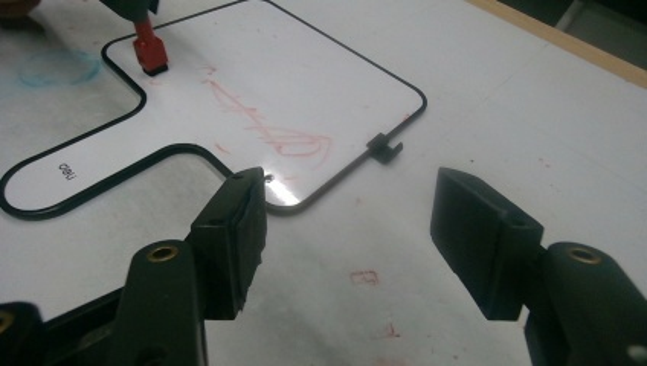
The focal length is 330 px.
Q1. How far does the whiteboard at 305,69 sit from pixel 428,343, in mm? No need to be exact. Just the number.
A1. 204

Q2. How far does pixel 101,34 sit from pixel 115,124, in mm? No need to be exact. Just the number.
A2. 111

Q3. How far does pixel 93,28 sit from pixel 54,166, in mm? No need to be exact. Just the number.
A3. 148

